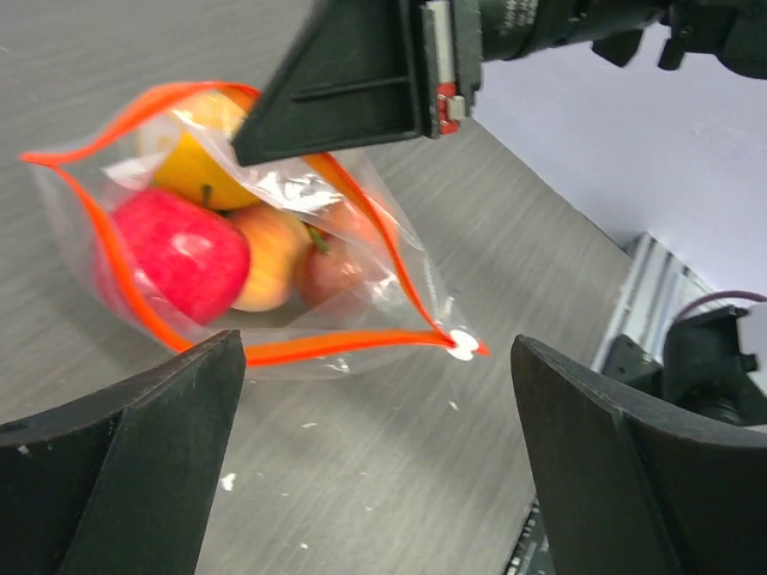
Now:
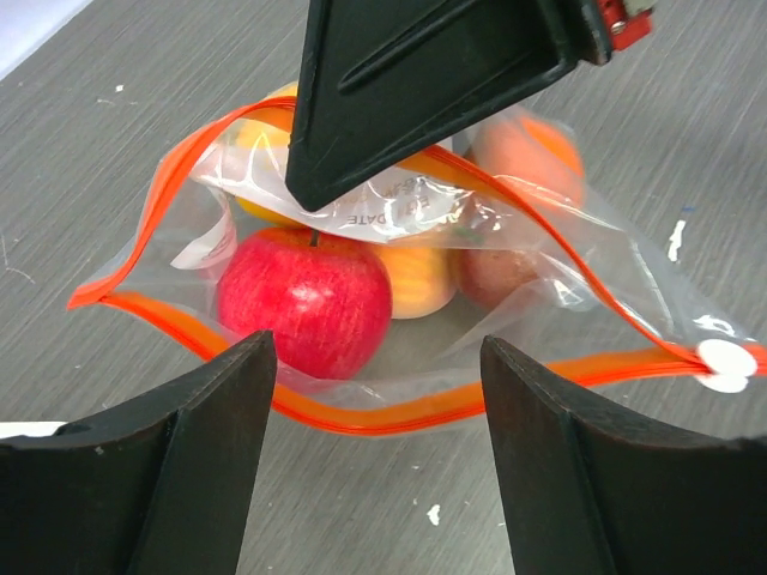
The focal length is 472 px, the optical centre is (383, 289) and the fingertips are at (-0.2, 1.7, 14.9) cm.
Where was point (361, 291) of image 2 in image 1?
[235, 252]
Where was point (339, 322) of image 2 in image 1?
[212, 269]
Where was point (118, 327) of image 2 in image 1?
out of view
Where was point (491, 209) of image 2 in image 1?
[352, 212]
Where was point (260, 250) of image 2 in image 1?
[162, 197]
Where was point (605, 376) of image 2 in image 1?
[400, 341]
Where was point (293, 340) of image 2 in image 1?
[175, 270]
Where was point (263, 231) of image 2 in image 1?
[164, 186]
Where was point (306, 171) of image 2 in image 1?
[250, 138]
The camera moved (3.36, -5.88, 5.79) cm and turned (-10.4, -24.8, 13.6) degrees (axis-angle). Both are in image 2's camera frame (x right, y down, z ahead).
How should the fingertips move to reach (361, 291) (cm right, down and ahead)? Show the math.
In image 1: (235, 252)
Lens distortion: small
Without the rotation = (235, 252) rotated by (10.4, 24.8, -13.6) degrees = (427, 178)
Parallax in y = 178 - 291 = -113 px
Pixels from centre = 178 - 289 = -111 px
Depth = (focal length * move down - pixels from centre * move ahead) / parallax = (472 * (-5.88) - (-111) * 5.79) / (-113) = (-2775.36 - (-642.69)) / (-113) = -2132.67 / (-113) = 18.9 cm
Right of the camera = (x - centre x) * depth / focal length = (361 - 383) * 18.9 / 472 = -0.9 cm
Down from the camera = (y - centre y) * depth / focal length = (291 - 289) * 18.9 / 472 = 0.1 cm
Offset = (right, down, depth) - fingertips = (-0.9, 0.1, 18.9) - (-0.2, 1.7, 14.9) = (-0.7, -1.6, 4.0) cm
Would the fingertips close on that exact spot? no
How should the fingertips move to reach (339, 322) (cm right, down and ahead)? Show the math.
In image 1: (212, 269)
Lens distortion: small
Without the rotation = (212, 269) rotated by (10.4, 24.8, -13.6) degrees = (411, 201)
Parallax in y = 201 - 322 = -121 px
Pixels from centre = 201 - 289 = -88 px
Depth = (focal length * move down - pixels from centre * move ahead) / parallax = (472 * (-5.88) - (-88) * 5.79) / (-121) = (-2775.36 - (-509.52)) / (-121) = -2265.84 / (-121) = 18.7 cm
Right of the camera = (x - centre x) * depth / focal length = (339 - 383) * 18.7 / 472 = -1.7 cm
Down from the camera = (y - centre y) * depth / focal length = (322 - 289) * 18.7 / 472 = 1.3 cm
Offset = (right, down, depth) - fingertips = (-1.7, 1.3, 18.7) - (-0.2, 1.7, 14.9) = (-1.5, -0.4, 3.8) cm
Would the fingertips close on that exact spot? no
